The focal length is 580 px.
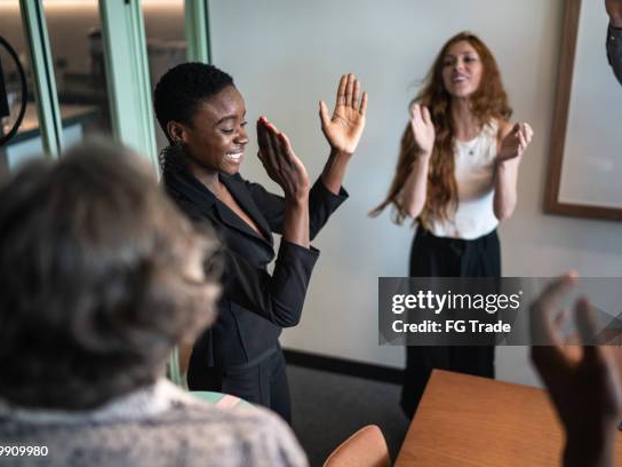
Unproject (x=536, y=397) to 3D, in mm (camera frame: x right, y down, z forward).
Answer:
(617, 448, 1590)

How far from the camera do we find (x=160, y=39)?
2441 millimetres

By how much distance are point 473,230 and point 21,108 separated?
160 centimetres

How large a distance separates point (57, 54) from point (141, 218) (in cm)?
282

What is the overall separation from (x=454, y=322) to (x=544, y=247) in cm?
49

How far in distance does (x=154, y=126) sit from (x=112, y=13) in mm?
472

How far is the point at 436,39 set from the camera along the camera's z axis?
2.34 metres

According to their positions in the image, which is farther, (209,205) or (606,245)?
(606,245)

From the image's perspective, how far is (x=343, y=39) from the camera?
247 centimetres

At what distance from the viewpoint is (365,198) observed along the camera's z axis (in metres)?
2.64

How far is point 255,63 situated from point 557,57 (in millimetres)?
1270

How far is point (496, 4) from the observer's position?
2.21 meters

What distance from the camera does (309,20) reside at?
98.3 inches

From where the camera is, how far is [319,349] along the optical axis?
9.95 ft

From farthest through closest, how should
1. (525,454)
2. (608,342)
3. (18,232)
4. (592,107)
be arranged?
(592,107) → (608,342) → (525,454) → (18,232)

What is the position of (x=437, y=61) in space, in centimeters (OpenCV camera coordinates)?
(47, -64, 216)

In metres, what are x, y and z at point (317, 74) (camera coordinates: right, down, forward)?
(0.03, -0.69, 2.55)

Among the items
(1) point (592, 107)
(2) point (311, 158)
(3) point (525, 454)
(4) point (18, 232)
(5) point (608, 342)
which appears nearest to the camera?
(4) point (18, 232)

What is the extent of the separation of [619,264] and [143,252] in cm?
229

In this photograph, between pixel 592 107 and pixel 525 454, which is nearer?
pixel 525 454

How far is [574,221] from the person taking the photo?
7.80 feet

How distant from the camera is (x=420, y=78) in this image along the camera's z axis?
7.90ft

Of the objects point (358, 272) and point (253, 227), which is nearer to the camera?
point (253, 227)
